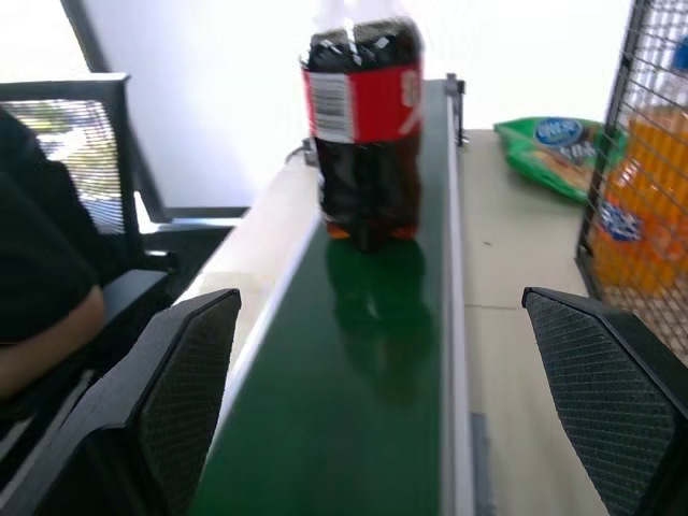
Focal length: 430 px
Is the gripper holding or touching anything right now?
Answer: No, nothing.
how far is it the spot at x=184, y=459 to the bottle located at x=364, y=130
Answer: About 0.180 m
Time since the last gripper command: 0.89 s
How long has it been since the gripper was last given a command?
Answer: It has been 0.89 s since the last gripper command.
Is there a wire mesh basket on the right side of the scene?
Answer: Yes, there is a wire mesh basket on the right.
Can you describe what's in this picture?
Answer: A gripper's two open black fingers point along a green conveyor belt toward a dark soda bottle with a red label, with a green snack bag and a wire basket holding an orange drink on the right and part of a person on a chair on the left.
